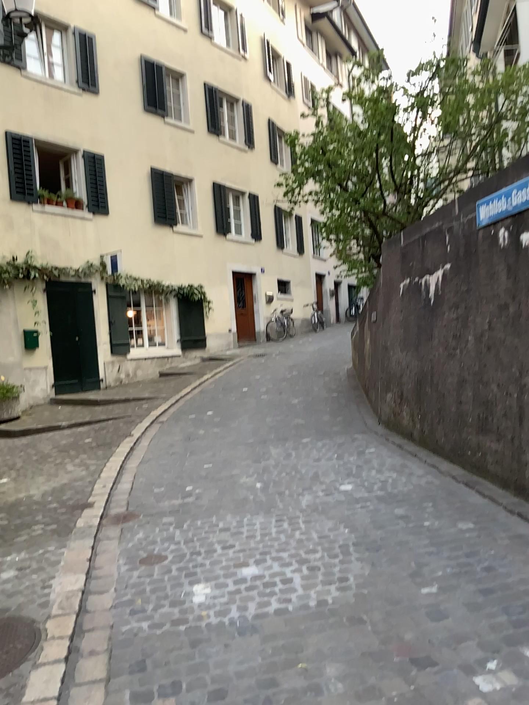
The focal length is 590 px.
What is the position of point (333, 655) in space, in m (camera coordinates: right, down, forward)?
(0.28, 1.26, 2.42)

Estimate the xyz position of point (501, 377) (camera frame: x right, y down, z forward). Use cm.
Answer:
(173, 20, 432)

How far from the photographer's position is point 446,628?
2543 millimetres

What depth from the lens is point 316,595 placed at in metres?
2.95

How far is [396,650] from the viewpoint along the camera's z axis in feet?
7.93

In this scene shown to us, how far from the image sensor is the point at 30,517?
4.45m

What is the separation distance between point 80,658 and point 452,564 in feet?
6.27

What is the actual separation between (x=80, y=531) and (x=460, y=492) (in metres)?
2.73

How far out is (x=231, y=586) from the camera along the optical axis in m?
3.13

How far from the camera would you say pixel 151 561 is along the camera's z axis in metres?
3.56

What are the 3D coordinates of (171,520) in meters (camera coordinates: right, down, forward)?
(-0.69, 1.23, 4.25)

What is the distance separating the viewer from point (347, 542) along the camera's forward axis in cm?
356

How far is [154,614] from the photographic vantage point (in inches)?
115

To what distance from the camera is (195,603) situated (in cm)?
299
